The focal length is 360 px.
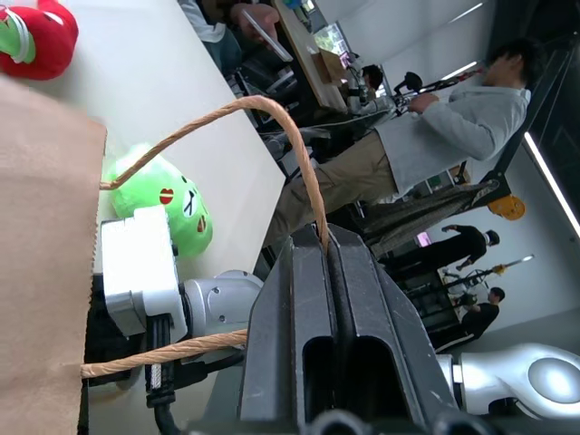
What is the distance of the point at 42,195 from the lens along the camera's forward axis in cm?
12.6

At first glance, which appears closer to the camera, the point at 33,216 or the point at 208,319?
the point at 33,216

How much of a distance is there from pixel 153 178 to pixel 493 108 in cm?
131.6

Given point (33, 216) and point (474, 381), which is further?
point (474, 381)

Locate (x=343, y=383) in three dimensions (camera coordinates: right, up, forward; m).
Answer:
(0.009, -0.029, 0.063)

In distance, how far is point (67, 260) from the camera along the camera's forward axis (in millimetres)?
126

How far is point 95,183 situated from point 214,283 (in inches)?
3.96

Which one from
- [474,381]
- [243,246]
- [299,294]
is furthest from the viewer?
[243,246]

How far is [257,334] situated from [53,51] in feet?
0.967

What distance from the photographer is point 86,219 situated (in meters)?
0.137

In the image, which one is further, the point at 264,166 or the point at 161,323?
the point at 264,166

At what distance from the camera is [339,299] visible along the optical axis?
6.7cm

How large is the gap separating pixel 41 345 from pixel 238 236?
351 mm

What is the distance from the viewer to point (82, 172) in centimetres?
14.3

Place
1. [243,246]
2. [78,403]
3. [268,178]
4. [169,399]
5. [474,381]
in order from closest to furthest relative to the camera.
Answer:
[78,403] < [169,399] < [474,381] < [243,246] < [268,178]

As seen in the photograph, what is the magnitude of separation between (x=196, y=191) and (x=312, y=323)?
0.278 metres

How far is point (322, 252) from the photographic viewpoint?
7.7 cm

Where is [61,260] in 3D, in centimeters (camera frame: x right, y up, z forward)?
(-7.9, -1.4, 12.3)

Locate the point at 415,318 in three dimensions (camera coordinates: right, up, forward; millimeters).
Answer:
(24, -19, 67)

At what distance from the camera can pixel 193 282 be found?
0.215 metres

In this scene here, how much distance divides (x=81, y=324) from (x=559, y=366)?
0.371m

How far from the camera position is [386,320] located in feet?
0.210

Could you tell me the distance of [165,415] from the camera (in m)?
0.148
